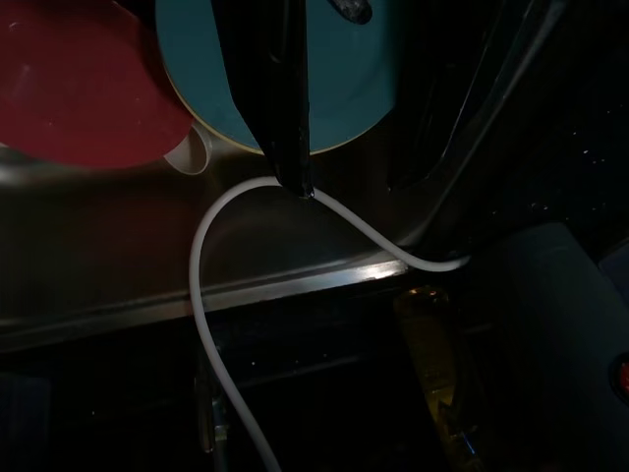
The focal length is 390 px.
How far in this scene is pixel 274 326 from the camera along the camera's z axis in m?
0.466

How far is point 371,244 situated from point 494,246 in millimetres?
127

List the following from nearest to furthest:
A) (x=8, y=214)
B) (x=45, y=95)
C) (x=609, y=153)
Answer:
(x=609, y=153), (x=45, y=95), (x=8, y=214)

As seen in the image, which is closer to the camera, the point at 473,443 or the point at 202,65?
the point at 202,65

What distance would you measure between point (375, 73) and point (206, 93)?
0.493 feet

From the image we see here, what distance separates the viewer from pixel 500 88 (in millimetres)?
267

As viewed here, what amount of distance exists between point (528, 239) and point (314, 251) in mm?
218

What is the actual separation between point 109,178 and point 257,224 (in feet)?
0.597

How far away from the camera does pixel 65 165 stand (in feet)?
1.442

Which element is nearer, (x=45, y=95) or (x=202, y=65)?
(x=202, y=65)

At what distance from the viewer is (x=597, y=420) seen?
0.312m

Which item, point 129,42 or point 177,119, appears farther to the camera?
point 177,119

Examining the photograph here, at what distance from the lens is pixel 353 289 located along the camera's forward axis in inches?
17.97

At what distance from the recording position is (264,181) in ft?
1.446

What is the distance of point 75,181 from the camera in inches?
17.53

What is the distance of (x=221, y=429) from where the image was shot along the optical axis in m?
0.395

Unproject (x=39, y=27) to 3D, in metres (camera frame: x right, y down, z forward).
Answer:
(-0.219, -0.172, 0.306)

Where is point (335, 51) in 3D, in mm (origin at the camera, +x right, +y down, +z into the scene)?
(17, -164, 331)

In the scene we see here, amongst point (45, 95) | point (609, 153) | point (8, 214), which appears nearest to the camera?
point (609, 153)

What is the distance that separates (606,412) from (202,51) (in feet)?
1.404

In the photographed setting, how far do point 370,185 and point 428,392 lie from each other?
9.41 inches

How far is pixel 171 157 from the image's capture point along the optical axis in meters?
0.455

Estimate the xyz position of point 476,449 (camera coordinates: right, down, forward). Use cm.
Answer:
(17.2, 22.0, 41.6)
